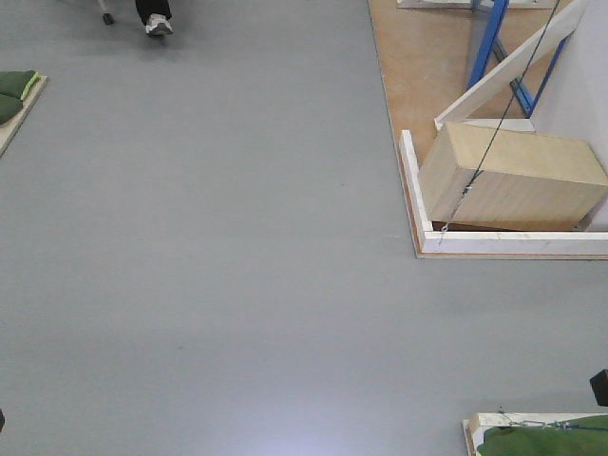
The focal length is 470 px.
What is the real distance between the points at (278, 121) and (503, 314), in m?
1.186
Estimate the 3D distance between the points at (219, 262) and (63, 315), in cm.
50.4
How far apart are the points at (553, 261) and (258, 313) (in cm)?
97.5
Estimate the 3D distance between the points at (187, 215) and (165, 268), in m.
0.229
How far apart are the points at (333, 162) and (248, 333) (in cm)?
79.7
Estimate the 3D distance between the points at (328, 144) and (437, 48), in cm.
87.5
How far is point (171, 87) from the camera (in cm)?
224.8
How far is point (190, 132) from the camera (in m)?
1.997
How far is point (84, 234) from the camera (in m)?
1.668
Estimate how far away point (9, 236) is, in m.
1.630
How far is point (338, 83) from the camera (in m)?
2.182
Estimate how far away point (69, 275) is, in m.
1.537
